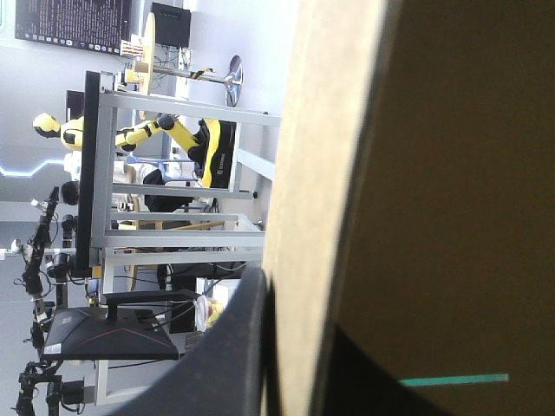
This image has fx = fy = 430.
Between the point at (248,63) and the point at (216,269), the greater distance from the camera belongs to the point at (248,63).
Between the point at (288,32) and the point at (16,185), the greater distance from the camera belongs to the point at (16,185).
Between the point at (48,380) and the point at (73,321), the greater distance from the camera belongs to the point at (48,380).
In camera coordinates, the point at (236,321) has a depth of 9 cm.
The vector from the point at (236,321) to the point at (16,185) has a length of 564 cm.
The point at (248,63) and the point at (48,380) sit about 262 cm from each other.
